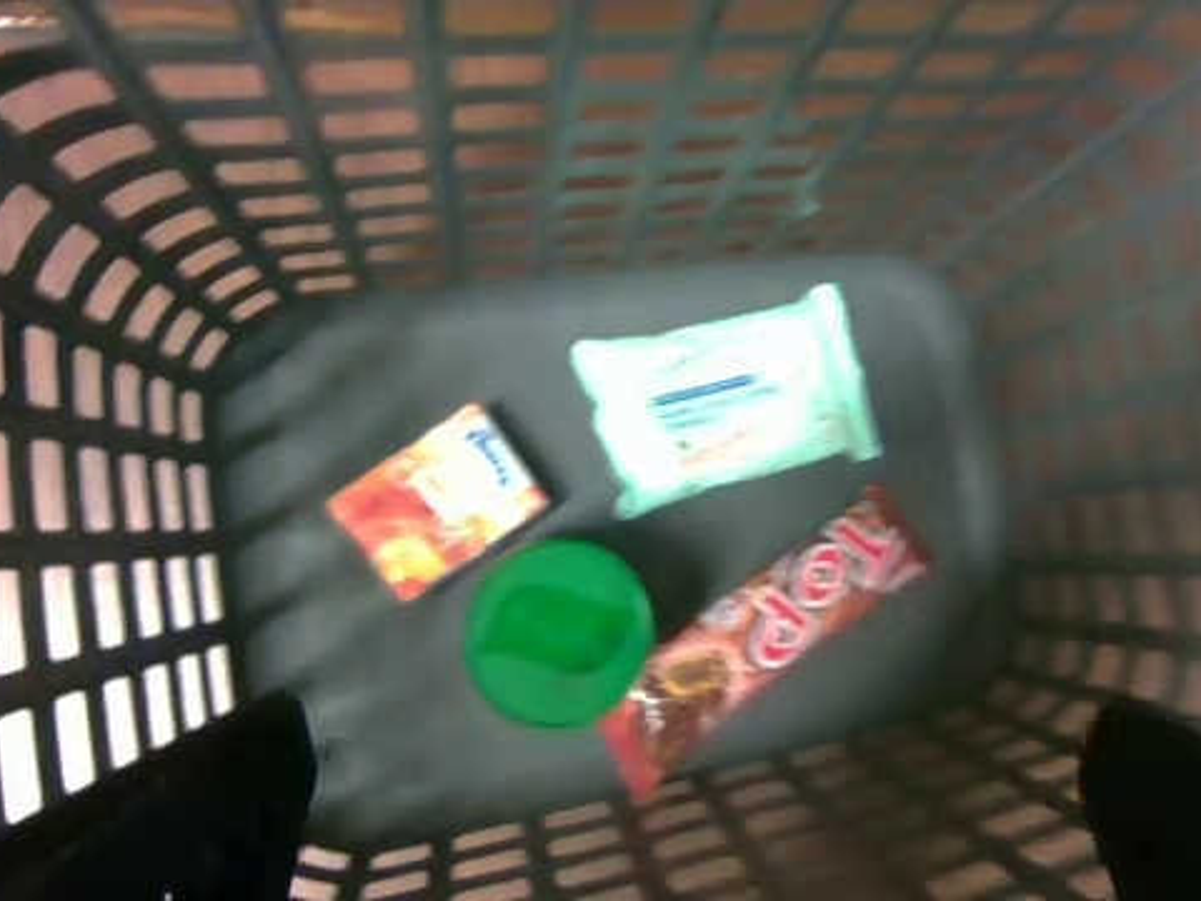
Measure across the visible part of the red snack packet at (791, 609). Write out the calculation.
Real span ~ 17.2 cm
Endpoints: (613, 752), (903, 521)
Apparent span = sqrt((903 - 613)**2 + (752 - 521)**2) = 371 px
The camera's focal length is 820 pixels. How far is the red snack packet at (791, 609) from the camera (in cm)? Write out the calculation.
Distance = focal length * real span / apparent span = 820 * 17.2 / 371 = 38.0 cm
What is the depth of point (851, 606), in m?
0.380
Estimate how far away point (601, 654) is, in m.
0.284
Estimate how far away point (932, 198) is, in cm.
36.2
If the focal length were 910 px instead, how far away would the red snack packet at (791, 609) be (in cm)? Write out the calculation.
Distance = focal length * real span / apparent span = 910 * 17.2 / 371 = 42.2 cm
